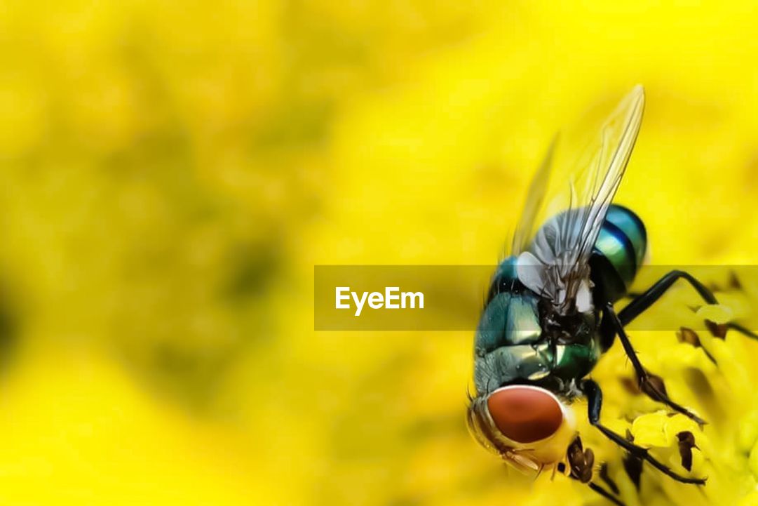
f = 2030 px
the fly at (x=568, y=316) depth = 6 centimeters
